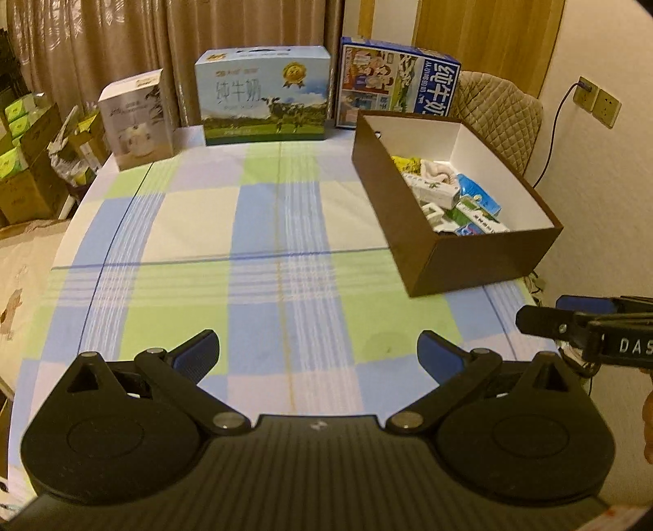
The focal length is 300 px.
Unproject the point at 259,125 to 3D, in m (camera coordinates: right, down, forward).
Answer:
(-0.130, -0.292, 0.610)

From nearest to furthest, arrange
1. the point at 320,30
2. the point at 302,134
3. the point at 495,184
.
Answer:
the point at 495,184 → the point at 302,134 → the point at 320,30

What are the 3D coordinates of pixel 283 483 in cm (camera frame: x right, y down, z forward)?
(-0.6, 3.9, 4.3)

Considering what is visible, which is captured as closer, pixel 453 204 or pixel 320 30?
pixel 453 204

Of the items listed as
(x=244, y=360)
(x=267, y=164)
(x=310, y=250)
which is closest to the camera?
(x=244, y=360)

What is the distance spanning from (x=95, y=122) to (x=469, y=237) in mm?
1251

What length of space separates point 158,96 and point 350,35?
1.021m

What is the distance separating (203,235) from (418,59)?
57.9cm

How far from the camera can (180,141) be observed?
64.2 centimetres

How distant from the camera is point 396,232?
42.5 cm

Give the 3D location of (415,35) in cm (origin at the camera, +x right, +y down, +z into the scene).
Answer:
(23.8, -55.5, 57.6)

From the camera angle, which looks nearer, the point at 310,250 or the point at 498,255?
the point at 498,255

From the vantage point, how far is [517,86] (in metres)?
0.687

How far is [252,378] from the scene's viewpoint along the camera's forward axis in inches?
12.46

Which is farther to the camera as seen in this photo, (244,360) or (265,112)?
(265,112)

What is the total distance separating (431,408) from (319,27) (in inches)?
60.57

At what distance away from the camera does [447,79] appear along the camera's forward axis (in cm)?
57.4

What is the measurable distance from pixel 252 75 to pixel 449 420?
63.5 cm

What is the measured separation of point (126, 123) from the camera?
1.588ft

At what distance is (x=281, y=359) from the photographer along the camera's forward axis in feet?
1.099

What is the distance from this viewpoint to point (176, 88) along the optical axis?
1.201 m

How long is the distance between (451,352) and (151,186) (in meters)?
0.599

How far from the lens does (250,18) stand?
109.4cm
